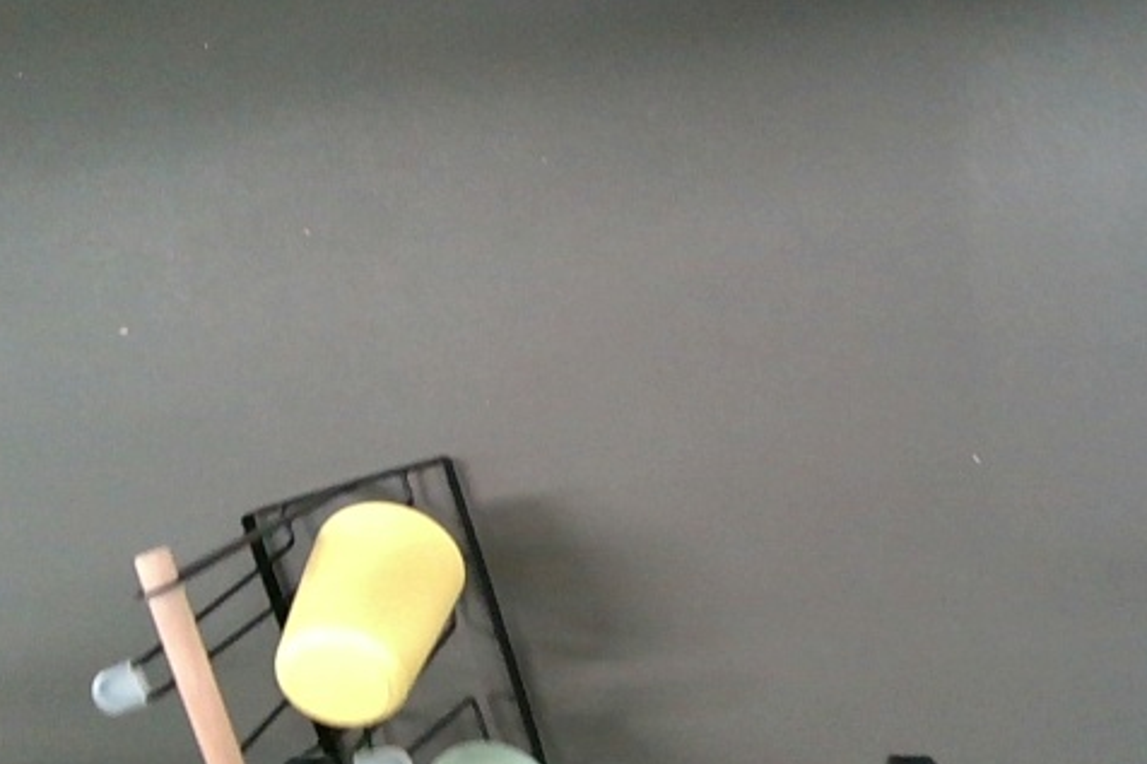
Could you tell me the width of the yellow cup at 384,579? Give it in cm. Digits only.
6.8
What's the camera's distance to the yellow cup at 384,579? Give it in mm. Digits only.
435
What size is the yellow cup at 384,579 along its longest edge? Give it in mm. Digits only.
113
